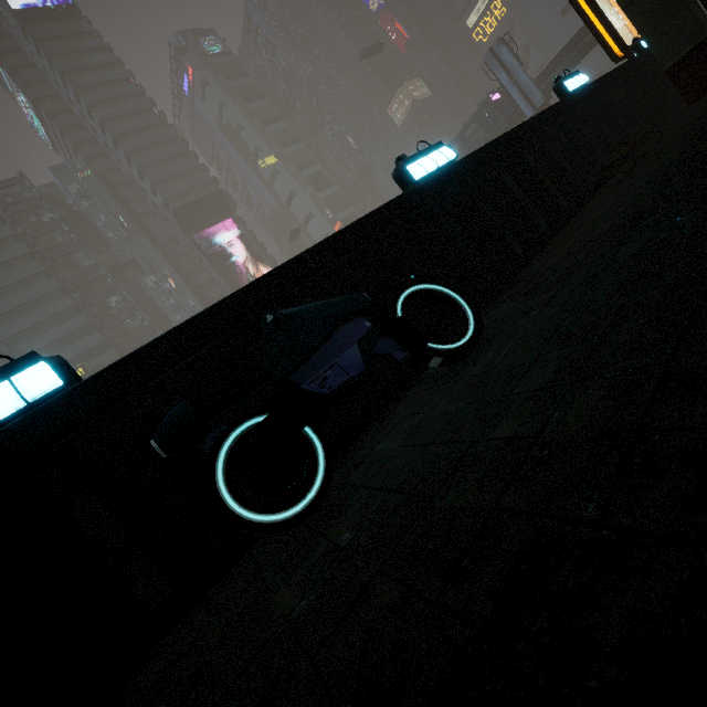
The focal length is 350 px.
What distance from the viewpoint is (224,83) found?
76250mm

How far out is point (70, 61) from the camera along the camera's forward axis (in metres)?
54.2

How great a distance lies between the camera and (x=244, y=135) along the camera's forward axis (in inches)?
3034

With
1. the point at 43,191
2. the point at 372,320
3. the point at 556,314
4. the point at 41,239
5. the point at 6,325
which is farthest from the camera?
the point at 43,191

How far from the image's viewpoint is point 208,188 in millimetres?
57938

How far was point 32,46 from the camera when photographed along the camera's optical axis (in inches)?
2148

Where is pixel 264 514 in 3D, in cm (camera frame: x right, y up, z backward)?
(-61, -110, -242)

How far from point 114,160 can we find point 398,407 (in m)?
75.7

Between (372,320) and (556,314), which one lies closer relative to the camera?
(556,314)

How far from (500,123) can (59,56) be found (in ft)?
216

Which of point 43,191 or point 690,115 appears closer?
point 690,115

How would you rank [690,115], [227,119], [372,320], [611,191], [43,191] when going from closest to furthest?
1. [372,320]
2. [611,191]
3. [690,115]
4. [43,191]
5. [227,119]

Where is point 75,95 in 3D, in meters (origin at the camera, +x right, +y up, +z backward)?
(-42.81, 39.75, -54.47)

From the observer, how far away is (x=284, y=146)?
252 ft

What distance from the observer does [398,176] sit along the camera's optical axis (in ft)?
17.0

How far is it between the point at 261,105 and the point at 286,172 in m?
15.2

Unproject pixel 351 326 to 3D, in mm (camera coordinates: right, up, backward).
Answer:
(-16, 255, -3334)

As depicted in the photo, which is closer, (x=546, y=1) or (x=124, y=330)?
(x=124, y=330)

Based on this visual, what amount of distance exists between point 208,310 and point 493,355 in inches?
107

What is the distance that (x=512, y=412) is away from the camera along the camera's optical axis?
1959 mm

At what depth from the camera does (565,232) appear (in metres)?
5.78

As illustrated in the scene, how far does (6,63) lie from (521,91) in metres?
77.7

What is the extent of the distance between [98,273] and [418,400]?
6314cm
